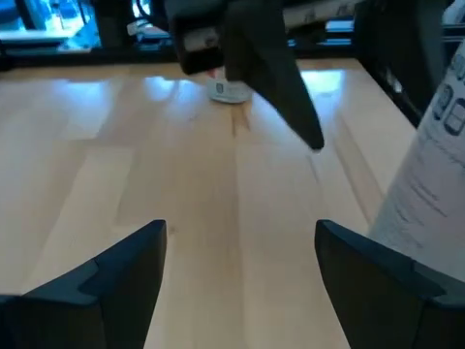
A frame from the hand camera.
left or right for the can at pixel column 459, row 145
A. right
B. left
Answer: A
